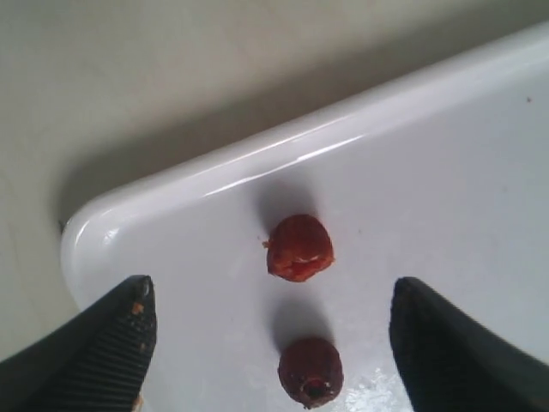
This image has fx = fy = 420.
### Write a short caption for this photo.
Small reddish fruits on a white tray

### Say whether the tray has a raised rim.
Yes, the tray has a raised rim along its edge.

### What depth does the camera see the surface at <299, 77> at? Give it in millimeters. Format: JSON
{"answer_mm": 166}

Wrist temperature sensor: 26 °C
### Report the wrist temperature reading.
The wrist temperature sensor reads 26 °C.

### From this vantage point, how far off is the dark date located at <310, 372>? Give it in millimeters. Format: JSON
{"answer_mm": 179}

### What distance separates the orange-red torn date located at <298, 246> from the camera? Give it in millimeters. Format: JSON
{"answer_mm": 162}

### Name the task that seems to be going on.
Picking up small fruits

